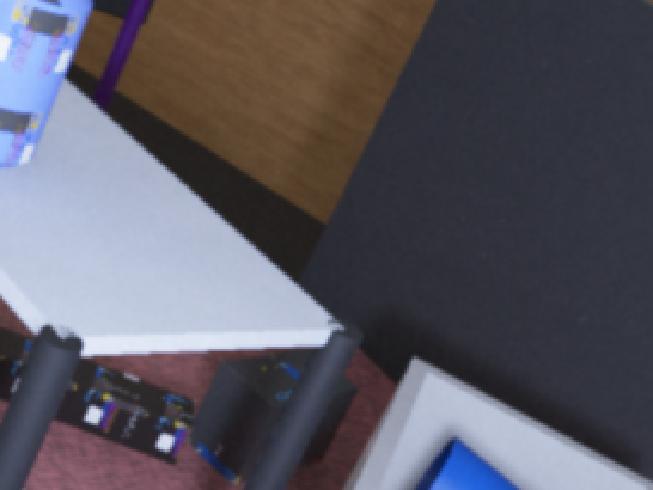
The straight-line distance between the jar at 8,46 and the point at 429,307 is 788 millimeters.
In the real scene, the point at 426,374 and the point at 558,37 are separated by 464 millimeters, point to point.
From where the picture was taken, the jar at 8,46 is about 715 millimeters away.
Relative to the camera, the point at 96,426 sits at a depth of 1070 millimeters.
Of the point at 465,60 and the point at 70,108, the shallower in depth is the point at 70,108.
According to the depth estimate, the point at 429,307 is 1437 millimeters from the camera.
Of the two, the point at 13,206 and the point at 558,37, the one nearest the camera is the point at 13,206.
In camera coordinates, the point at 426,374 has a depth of 1016 millimeters.
